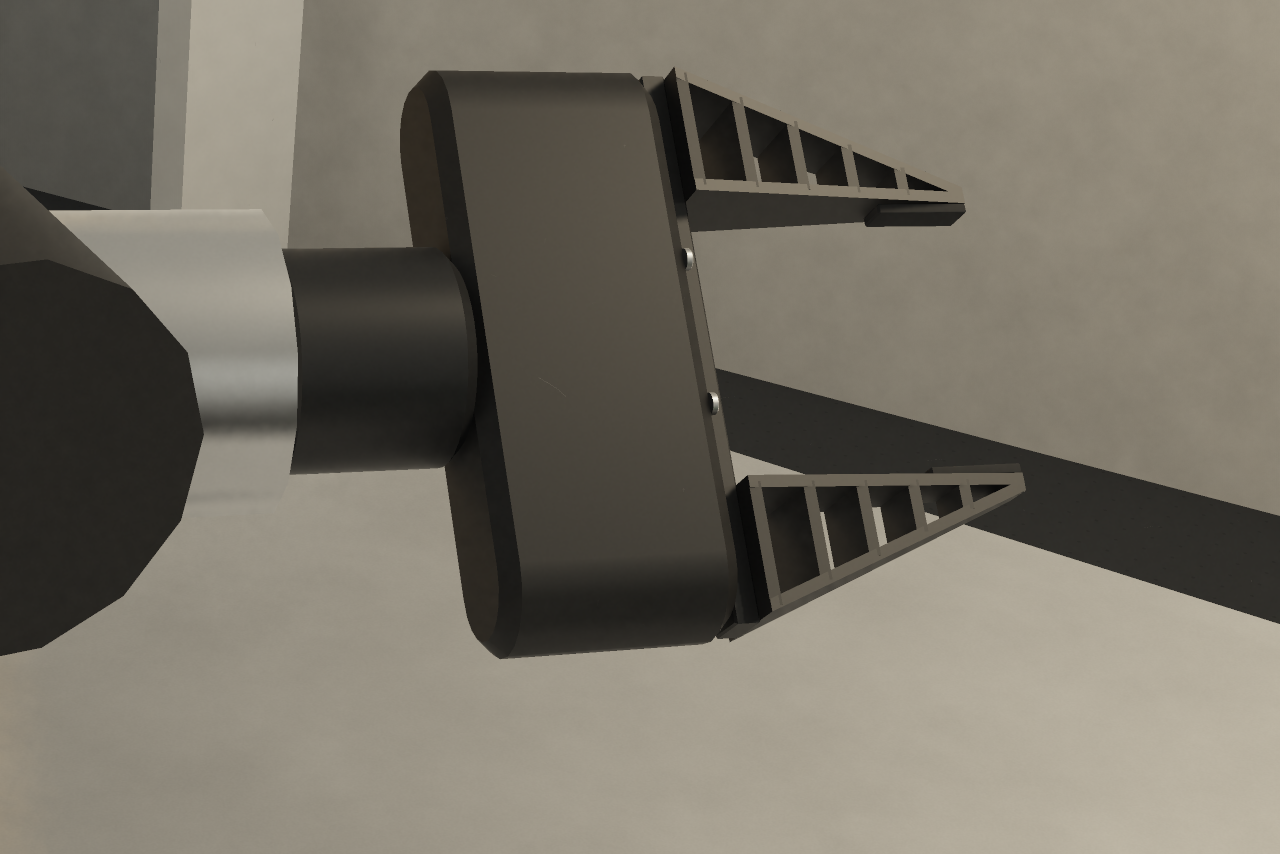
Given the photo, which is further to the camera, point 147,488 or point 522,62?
point 522,62

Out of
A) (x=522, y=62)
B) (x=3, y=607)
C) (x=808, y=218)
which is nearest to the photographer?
(x=3, y=607)

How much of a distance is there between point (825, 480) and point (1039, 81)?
1969 millimetres

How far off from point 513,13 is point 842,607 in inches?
70.93

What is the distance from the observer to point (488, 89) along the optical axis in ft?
1.891

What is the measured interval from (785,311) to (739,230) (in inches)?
3.72

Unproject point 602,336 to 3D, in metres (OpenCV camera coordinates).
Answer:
(-0.008, -0.019, 0.564)

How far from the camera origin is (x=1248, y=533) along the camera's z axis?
2.510 m

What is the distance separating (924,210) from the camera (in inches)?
24.34

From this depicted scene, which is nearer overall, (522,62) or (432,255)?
(432,255)

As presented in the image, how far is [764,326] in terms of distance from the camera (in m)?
2.683

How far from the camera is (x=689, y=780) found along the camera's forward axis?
820 millimetres

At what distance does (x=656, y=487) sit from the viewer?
1.825 ft

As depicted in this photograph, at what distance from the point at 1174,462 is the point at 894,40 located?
49.3 centimetres

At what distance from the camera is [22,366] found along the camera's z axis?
487mm

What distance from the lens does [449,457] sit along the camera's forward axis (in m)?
0.557

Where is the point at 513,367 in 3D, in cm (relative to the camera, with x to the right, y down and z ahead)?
(-2.7, -1.3, 55.4)

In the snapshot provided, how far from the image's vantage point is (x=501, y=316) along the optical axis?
21.94 inches

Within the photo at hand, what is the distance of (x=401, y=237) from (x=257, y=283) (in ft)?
7.515

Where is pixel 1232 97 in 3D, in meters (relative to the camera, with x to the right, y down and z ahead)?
(0.545, -0.303, 2.427)

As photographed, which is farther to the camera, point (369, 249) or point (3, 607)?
point (369, 249)

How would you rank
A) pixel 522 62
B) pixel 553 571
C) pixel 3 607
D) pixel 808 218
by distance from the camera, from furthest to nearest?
pixel 522 62
pixel 808 218
pixel 553 571
pixel 3 607

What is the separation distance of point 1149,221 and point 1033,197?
113 mm
